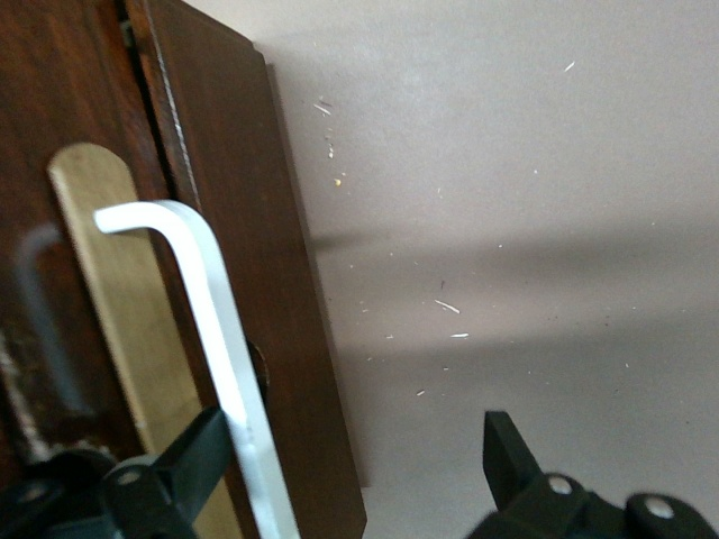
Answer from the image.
the handle located at x=214, y=325 distance from viewpoint: 13.6 centimeters
lens-to-spot at x=663, y=56 distance: 22.2 centimeters
Euclidean the spot at x=467, y=314–the handle located at x=214, y=325: 18.2 centimeters
